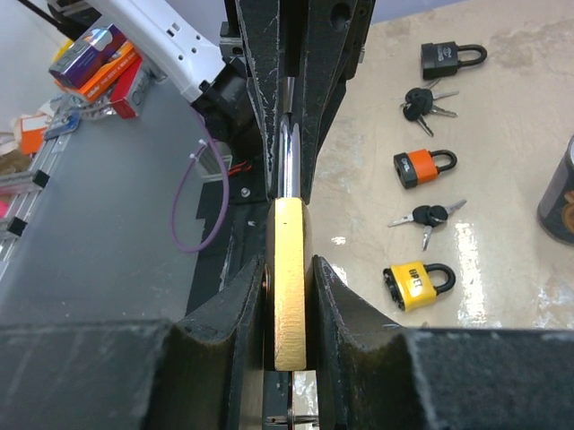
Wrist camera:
Question: How long is the black padlock at (439, 57), measured along its longest visible side? Roughly is fine.
Answer: approximately 9 centimetres

Question: In this picture, how far from the camera is the black padlock at (439, 57)? Roughly is fine.
Answer: approximately 50 centimetres

